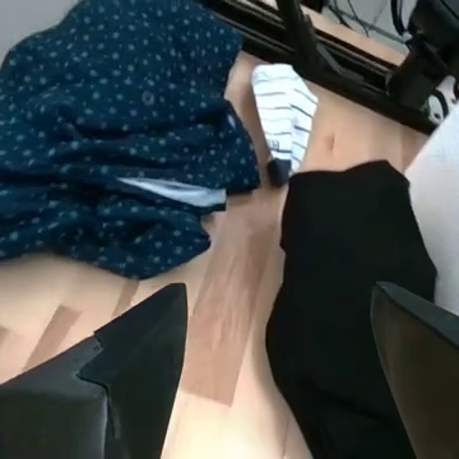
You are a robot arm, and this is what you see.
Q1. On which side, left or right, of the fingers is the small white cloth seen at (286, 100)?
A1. right

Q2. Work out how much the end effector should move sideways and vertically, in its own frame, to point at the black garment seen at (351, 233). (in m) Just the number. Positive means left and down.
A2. [-0.067, 0.049]

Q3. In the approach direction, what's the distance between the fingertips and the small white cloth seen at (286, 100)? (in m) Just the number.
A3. 0.362

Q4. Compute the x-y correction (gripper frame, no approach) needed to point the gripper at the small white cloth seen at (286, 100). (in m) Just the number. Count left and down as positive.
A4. [-0.036, -0.033]

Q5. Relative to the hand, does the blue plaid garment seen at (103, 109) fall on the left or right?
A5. left

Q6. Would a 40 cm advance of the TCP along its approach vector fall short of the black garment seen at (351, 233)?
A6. No.

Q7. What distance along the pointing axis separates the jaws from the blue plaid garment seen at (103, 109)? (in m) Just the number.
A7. 0.220

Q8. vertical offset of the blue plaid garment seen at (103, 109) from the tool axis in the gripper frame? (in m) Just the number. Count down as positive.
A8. -0.034

